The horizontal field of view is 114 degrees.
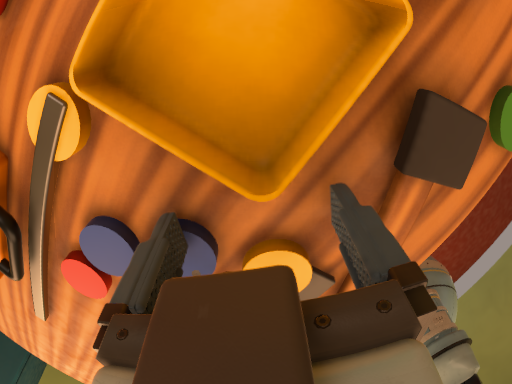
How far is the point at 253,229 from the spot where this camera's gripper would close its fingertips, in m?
0.02

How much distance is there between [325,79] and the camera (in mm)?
125

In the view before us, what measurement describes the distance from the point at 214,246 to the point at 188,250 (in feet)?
0.06

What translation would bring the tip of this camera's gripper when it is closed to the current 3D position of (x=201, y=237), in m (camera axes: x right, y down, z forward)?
(-0.035, 0.014, 0.008)

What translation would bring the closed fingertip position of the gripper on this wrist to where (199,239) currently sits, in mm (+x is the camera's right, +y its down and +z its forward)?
(-36, 15, 8)

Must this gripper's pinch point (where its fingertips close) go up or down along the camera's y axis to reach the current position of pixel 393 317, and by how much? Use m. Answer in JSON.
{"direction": "down", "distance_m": 0.017}

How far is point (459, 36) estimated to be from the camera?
0.11 metres

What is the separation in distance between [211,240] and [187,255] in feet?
0.07

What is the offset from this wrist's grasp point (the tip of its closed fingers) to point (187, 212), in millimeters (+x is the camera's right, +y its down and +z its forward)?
(-46, -2, 13)

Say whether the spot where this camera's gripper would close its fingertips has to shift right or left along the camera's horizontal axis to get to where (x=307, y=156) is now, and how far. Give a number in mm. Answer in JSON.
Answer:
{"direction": "right", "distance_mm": 23}

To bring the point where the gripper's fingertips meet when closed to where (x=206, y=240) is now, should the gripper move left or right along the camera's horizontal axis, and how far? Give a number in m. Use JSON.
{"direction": "left", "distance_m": 0.032}

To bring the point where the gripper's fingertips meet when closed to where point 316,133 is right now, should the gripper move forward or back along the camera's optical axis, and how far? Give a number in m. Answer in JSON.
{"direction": "back", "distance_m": 0.048}

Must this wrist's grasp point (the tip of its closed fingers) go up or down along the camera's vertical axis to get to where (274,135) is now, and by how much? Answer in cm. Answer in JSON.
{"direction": "up", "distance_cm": 4.7}

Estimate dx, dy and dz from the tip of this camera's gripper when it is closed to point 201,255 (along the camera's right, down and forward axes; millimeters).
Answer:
(-37, 28, 14)

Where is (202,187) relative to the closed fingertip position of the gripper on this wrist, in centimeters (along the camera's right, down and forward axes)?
(-3.3, -1.9, 0.4)

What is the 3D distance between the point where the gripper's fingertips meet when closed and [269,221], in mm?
20

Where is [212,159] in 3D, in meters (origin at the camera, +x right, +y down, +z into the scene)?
(-0.021, -0.015, 0.121)

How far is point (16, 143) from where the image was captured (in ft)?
0.47

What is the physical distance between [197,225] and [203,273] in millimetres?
38

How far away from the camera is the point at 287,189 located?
16.3 centimetres
